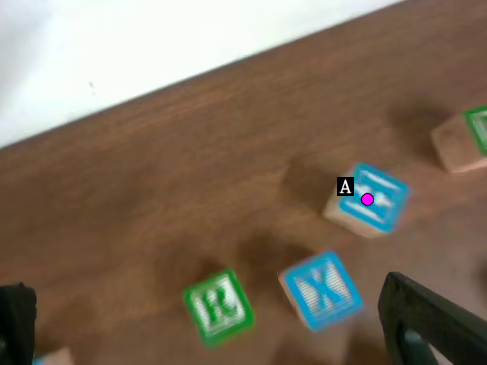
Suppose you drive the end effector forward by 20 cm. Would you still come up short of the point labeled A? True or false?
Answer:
False
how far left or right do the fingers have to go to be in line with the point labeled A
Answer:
Right by 9 cm
